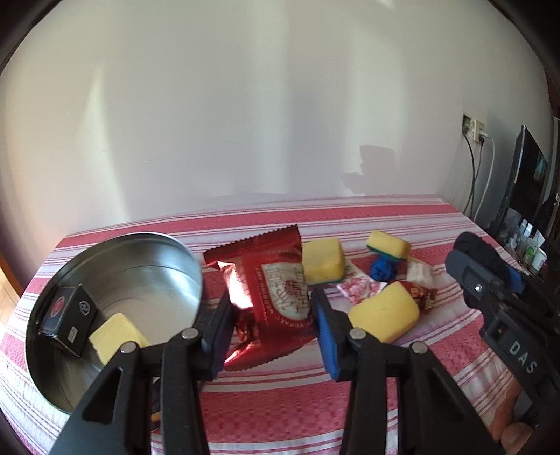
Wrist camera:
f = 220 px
Tell me the distance between the point at (270,376) and the point at (286,234).
A. 10.3 centimeters
B. 16.9 centimeters
C. 3.8 centimeters
D. 6.3 centimeters
B
From the point at (99,305), how far is the point at (126,90)?
A. 27.1 centimeters
B. 45.5 centimeters
B
Between the point at (357,351) and the point at (231,71), what's the distance?
A. 30.8 centimeters
B. 47.6 centimeters
C. 19.9 centimeters
D. 12.9 centimeters
B
